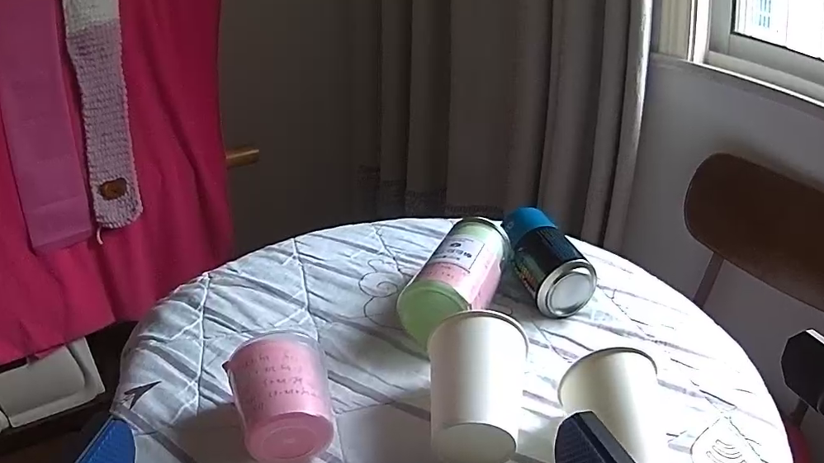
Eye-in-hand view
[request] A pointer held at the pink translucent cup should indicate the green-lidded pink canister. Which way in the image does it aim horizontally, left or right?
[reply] right
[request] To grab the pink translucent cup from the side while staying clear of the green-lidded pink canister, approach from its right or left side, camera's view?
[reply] left
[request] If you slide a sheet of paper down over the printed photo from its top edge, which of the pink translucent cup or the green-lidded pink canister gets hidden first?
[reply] the green-lidded pink canister
